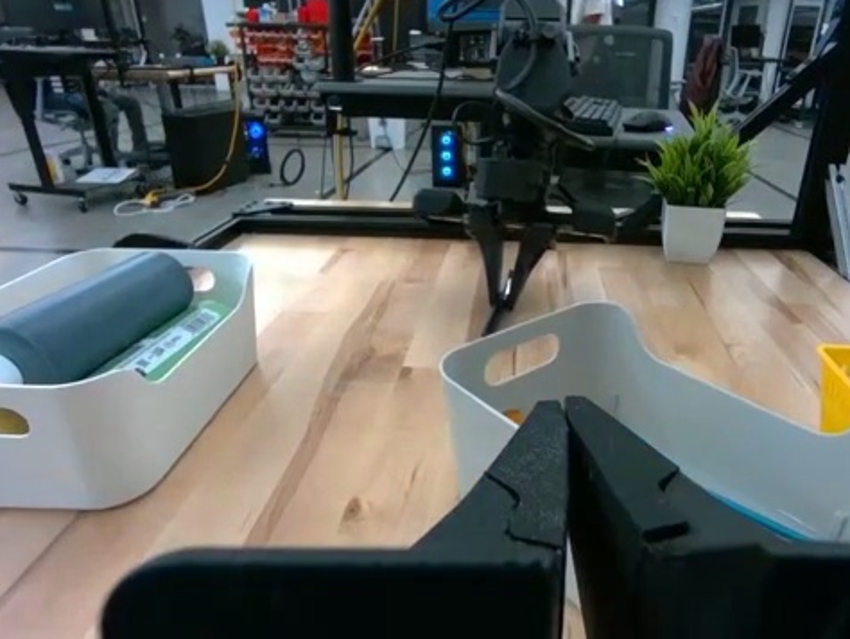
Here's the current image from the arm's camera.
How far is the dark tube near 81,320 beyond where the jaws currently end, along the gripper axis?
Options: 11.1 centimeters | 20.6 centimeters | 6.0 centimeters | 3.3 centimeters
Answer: 20.6 centimeters
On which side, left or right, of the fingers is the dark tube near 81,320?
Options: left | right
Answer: left
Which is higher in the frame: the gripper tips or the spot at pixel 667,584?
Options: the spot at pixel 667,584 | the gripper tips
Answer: the gripper tips
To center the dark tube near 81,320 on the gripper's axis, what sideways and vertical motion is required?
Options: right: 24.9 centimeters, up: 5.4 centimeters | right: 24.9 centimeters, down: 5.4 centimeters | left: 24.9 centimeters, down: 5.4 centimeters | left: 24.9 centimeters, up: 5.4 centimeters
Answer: left: 24.9 centimeters, down: 5.4 centimeters
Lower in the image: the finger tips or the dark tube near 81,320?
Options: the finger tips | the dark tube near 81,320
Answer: the finger tips
